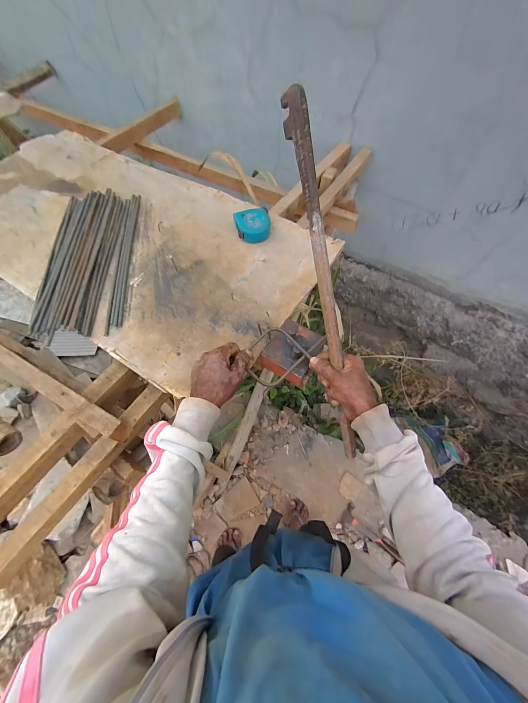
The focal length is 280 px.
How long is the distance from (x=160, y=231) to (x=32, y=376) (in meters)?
0.42

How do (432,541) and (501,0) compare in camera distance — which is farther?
(501,0)

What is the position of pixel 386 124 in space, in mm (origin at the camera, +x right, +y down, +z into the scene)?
(393, -729, 894)

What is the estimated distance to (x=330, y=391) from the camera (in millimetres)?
466

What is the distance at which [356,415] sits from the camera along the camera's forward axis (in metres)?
0.44

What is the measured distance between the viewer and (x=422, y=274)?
1258mm

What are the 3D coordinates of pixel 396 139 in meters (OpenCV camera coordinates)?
(0.435, -0.696, 0.912)

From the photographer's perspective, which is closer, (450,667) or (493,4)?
(450,667)

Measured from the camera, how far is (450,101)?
0.77 metres

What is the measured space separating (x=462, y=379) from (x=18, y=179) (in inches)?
78.19

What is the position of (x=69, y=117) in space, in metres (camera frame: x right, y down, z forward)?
(-0.861, -1.036, 1.232)

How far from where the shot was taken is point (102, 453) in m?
0.52

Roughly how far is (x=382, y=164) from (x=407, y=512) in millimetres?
1100

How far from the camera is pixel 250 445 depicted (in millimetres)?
1399

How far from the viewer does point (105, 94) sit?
1357 mm

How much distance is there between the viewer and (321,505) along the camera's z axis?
129.5 centimetres

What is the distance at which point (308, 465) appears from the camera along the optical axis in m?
1.37

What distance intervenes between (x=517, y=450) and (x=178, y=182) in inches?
85.62

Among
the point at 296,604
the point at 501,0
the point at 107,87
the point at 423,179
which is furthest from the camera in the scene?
the point at 107,87

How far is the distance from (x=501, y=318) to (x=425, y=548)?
1.28 m

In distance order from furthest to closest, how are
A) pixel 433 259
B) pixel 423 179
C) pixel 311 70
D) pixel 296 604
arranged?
pixel 433 259 → pixel 423 179 → pixel 311 70 → pixel 296 604

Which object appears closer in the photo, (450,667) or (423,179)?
(450,667)

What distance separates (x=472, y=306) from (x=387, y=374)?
618 mm
